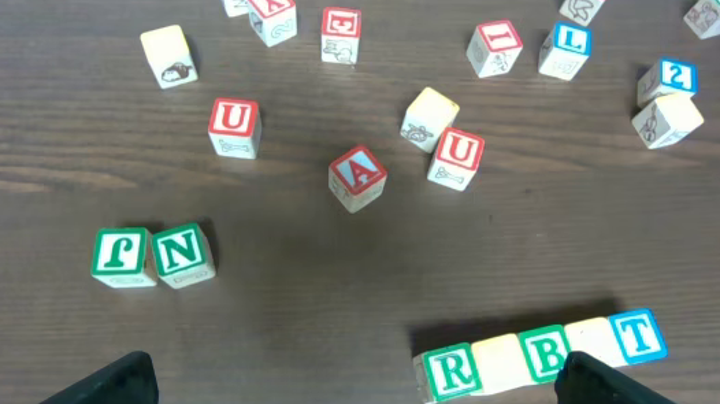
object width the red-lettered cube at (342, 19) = 30 mm
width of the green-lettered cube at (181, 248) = 32 mm
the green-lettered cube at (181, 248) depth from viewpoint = 272 mm
